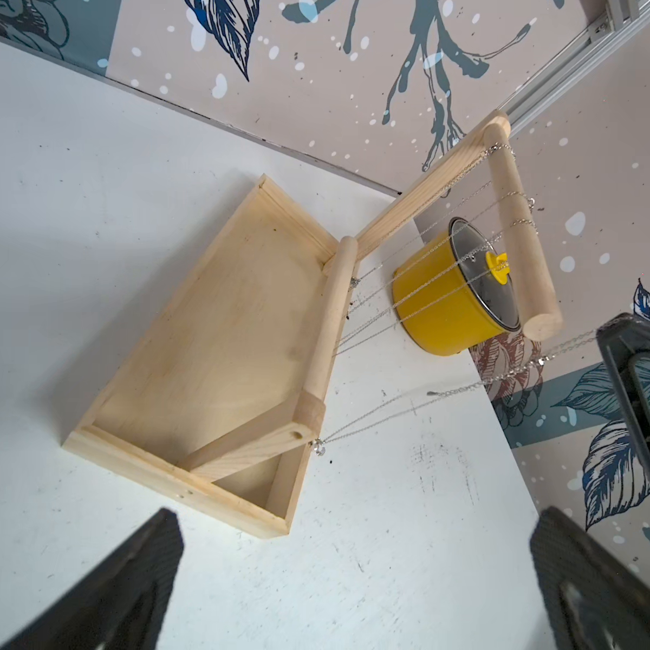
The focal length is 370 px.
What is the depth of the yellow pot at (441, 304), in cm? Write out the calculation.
Physical span ≈ 14.8 cm
Opposite edges: (433, 240), (476, 344)
Span in pixels = √((476 − 433)² + (344 − 240)²) = 113 px
Depth = focal length × physical span / span in pixels = 370 × 14.8 / 113 = 48.5 cm
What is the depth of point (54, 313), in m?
0.250
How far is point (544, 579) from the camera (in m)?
0.091
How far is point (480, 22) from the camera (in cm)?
50.1
